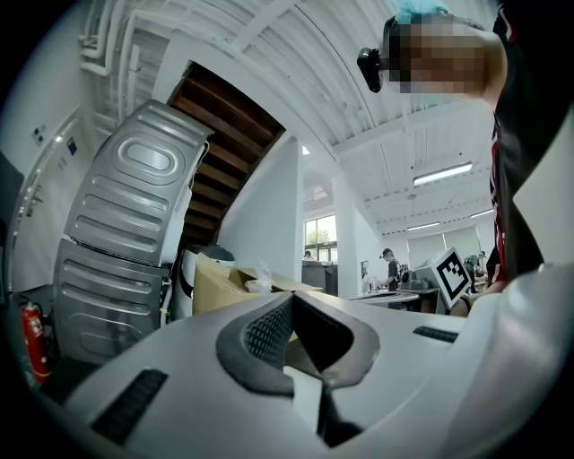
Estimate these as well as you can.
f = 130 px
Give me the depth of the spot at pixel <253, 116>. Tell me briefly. 4.0 feet or so.
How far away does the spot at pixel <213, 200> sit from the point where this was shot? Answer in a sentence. It's roughly 5.6 feet from the lens.
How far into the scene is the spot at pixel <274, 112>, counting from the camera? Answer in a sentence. The camera is 3.6 feet from the spot at pixel <274, 112>.
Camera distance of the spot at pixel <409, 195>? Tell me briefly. Depth: 6.9 feet.
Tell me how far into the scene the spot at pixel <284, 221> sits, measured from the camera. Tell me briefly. 3.9 feet or so.
